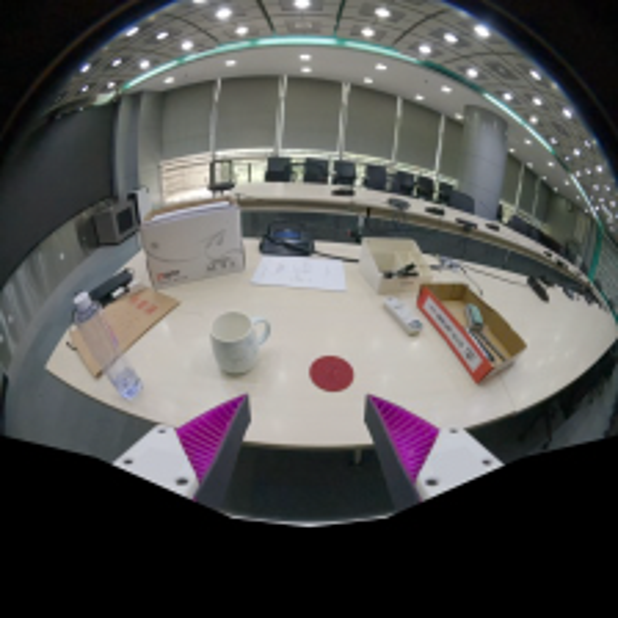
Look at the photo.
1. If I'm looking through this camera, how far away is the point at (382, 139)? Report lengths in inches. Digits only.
172.9
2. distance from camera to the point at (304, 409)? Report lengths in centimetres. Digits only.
40.4
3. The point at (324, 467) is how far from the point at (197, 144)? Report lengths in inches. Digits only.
221.4
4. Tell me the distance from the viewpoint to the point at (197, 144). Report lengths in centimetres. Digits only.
376.4
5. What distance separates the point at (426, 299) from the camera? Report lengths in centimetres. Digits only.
64.1
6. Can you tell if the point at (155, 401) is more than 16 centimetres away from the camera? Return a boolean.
true
